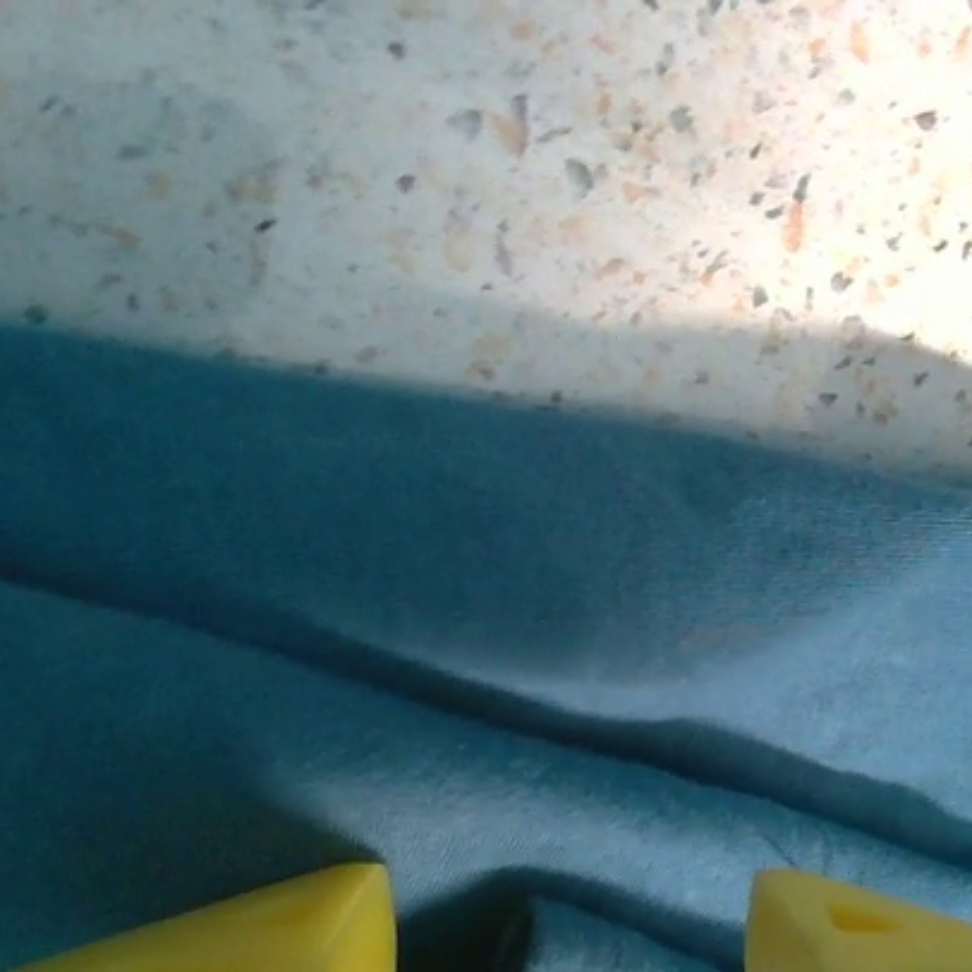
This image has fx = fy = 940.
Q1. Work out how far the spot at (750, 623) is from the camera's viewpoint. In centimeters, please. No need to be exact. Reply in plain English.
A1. From the viewpoint of this photo, the spot at (750, 623) is 12 cm away.

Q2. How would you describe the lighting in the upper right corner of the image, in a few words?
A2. Very bright and overexposed.

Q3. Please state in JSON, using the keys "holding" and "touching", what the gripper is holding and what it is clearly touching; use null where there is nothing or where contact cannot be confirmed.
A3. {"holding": null, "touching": null}

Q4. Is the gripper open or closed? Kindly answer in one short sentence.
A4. The gripper is open.

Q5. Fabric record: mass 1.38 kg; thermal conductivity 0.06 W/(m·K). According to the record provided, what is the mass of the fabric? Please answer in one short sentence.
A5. The recorded mass of the fabric is 1.38 kg.

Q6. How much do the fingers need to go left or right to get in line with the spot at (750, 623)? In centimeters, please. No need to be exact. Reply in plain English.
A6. For the fingers to line up with the spot at (750, 623), the hand should shift 2 cm right.

